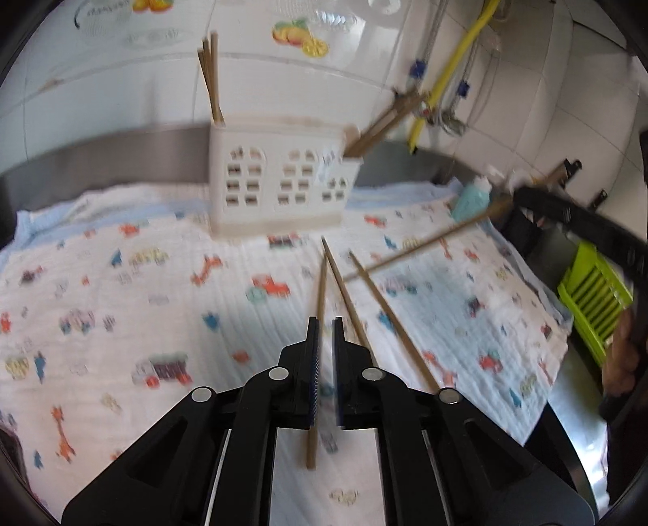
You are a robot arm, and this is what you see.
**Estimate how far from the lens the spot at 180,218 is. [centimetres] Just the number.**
29.5

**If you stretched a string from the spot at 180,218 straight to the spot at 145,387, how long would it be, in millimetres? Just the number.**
229

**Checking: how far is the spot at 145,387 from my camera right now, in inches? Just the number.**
5.5

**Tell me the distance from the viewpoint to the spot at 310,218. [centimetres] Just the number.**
33.2

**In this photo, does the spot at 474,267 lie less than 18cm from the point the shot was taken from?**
No.

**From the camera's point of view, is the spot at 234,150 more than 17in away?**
No.

